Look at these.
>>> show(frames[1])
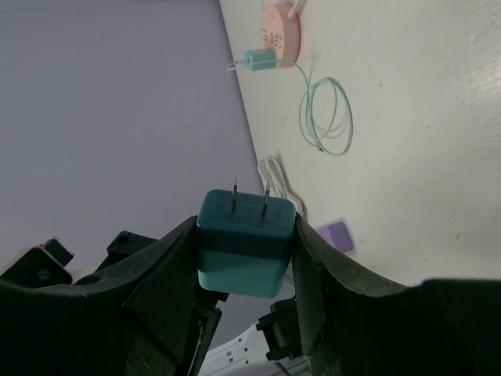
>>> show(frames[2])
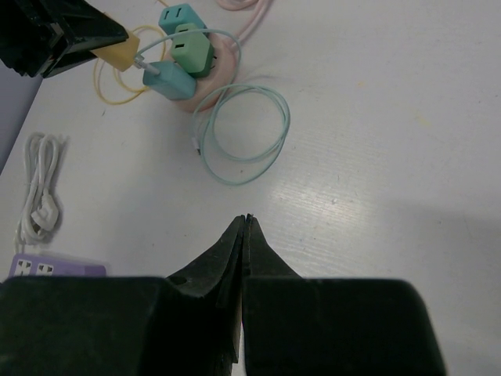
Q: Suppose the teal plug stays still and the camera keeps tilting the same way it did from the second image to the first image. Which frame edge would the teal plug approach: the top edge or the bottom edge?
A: The bottom edge.
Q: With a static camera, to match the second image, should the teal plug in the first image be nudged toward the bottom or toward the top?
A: Toward the top.
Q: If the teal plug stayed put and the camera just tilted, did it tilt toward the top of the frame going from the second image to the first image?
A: Yes.
